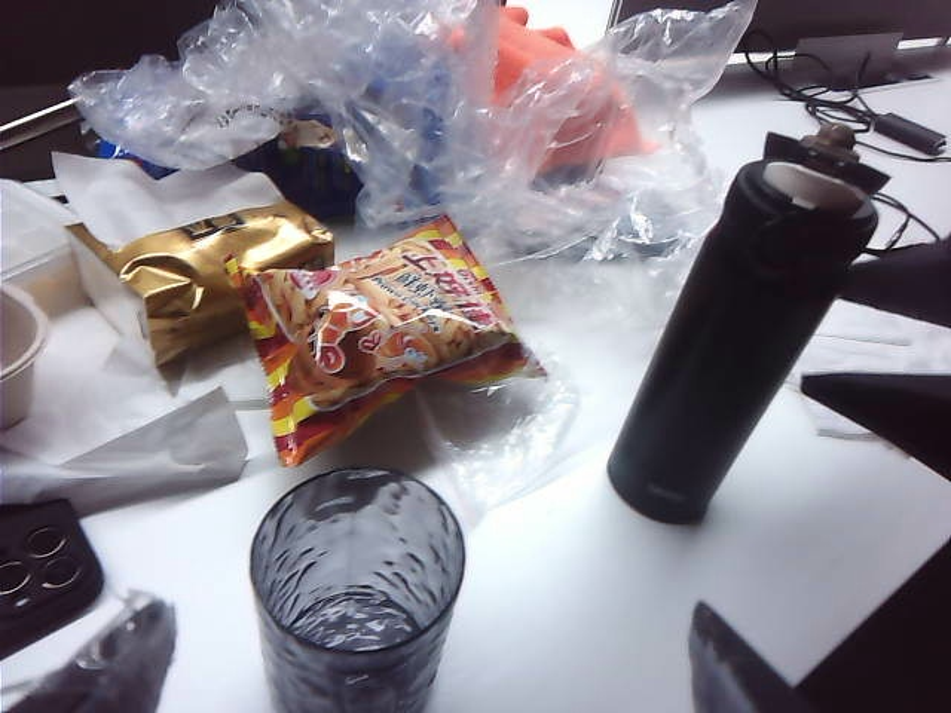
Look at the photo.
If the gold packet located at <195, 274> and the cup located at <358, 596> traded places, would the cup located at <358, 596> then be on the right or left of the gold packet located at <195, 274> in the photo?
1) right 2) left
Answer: 2) left
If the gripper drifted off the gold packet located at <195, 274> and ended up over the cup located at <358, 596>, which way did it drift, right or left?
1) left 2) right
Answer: 2) right
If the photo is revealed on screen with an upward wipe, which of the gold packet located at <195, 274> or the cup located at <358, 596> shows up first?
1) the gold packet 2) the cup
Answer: 2) the cup
